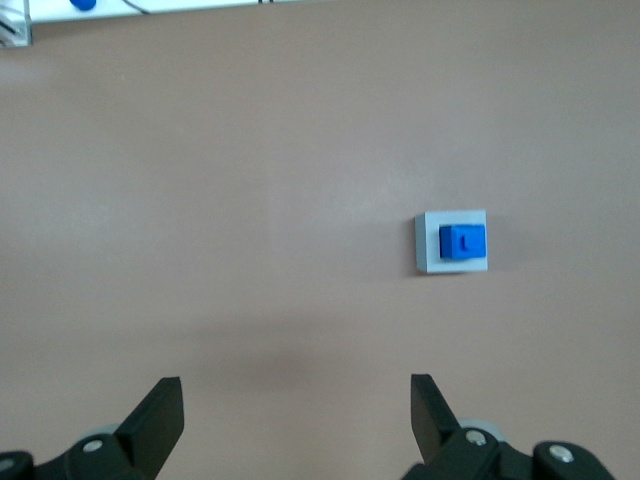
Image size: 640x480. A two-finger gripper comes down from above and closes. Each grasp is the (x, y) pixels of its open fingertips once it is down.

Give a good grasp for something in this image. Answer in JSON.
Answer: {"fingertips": [[464, 273], [490, 215]]}

